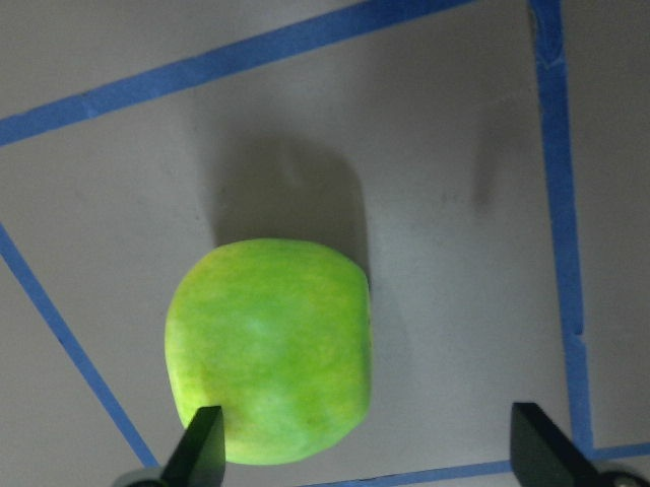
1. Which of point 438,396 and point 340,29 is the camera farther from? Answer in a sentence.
Looking at point 438,396 and point 340,29, the one further back is point 438,396.
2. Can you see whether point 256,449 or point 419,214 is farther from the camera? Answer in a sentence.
For point 256,449 versus point 419,214, the deeper object is point 419,214.
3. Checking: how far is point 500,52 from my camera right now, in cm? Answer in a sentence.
In camera coordinates, point 500,52 has a depth of 16.2 centimeters.
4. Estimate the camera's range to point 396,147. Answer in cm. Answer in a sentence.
Along the camera's viewing axis, point 396,147 is 18.0 centimeters out.
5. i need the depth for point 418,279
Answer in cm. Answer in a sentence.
The scene depth at point 418,279 is 20.7 centimeters.
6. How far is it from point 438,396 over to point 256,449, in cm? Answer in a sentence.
In the real scene, point 438,396 and point 256,449 are separated by 10.8 centimeters, point to point.
